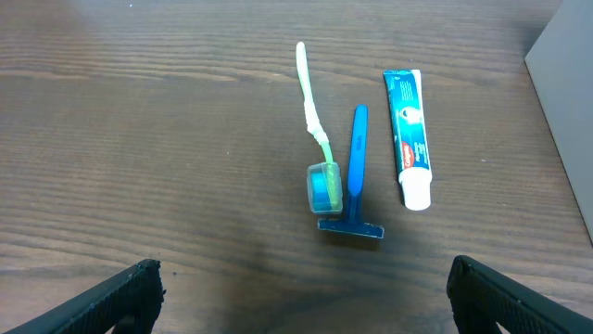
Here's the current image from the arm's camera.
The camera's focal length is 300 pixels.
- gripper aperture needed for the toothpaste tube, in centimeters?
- 2.2 centimetres.
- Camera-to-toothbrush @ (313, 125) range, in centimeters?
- 25.1 centimetres.
